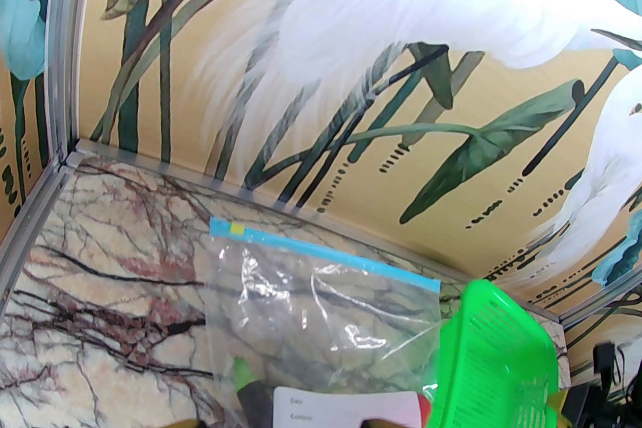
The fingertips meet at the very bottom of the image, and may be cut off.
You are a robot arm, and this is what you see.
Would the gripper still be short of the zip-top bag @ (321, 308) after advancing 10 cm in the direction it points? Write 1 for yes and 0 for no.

1

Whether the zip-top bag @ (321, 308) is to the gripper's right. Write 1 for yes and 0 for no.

1

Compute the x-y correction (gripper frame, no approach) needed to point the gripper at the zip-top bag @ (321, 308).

6.3 cm right, 16.8 cm down

